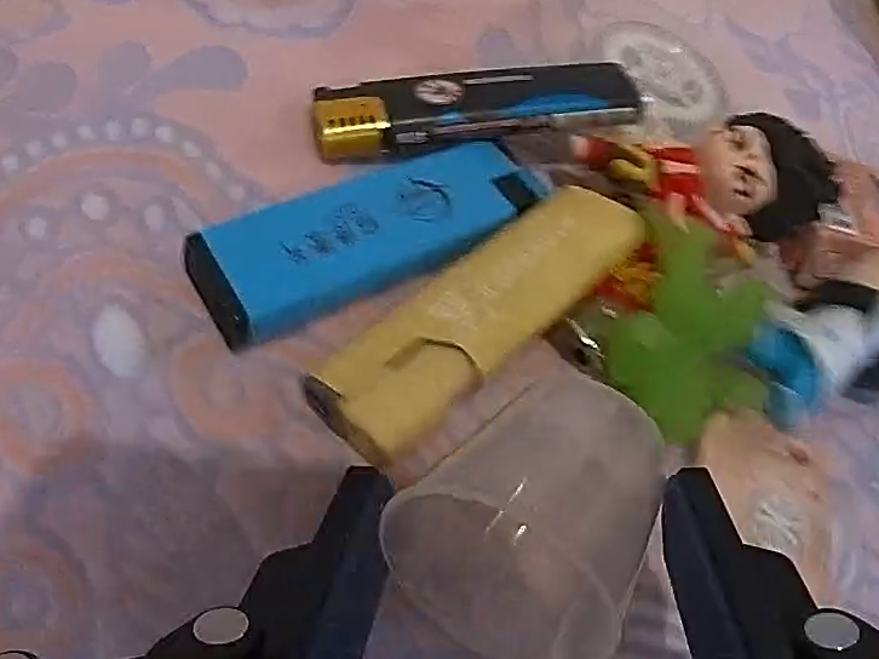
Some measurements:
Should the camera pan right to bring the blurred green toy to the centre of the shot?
Yes.
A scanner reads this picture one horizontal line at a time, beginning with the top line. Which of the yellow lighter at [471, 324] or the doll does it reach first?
The doll.
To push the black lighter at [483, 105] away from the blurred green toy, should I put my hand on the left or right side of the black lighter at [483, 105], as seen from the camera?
Right.
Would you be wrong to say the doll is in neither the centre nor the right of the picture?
Yes.
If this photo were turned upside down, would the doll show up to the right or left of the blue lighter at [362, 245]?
Left.
